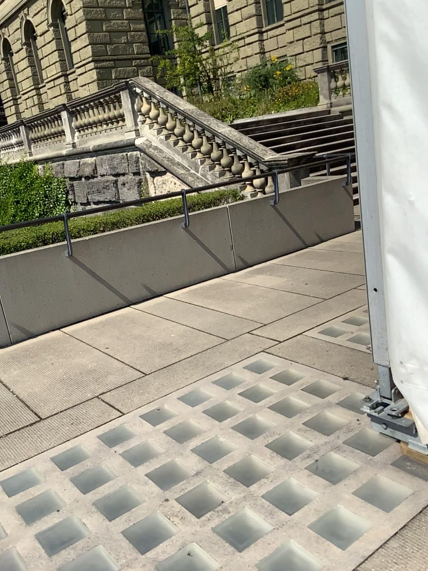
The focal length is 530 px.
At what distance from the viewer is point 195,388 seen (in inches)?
133

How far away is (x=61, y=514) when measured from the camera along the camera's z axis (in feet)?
7.77

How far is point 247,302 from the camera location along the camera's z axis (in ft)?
16.3

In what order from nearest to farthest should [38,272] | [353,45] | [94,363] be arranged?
[353,45]
[94,363]
[38,272]

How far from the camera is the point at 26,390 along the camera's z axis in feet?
12.2

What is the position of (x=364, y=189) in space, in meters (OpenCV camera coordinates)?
(0.63, -0.41, 2.25)

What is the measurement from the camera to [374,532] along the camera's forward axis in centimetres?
201

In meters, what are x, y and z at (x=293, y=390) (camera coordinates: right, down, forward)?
(0.47, 0.62, 3.14)

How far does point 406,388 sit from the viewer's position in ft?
7.59

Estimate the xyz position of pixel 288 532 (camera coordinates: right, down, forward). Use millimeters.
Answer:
(287, 950, 2071)

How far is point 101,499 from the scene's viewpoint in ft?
7.96

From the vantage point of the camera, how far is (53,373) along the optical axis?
3963mm

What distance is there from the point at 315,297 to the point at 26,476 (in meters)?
2.92

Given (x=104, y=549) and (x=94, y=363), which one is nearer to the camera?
(x=104, y=549)

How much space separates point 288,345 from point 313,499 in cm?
167

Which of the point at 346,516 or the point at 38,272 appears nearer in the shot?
the point at 346,516

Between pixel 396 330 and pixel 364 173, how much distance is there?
2.22 feet

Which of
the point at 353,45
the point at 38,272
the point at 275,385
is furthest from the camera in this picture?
the point at 38,272

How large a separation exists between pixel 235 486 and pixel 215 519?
0.70 feet

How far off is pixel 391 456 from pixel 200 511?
90 cm

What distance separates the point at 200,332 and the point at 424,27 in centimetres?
296

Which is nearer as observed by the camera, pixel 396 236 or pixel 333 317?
pixel 396 236

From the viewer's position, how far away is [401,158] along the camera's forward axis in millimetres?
2044
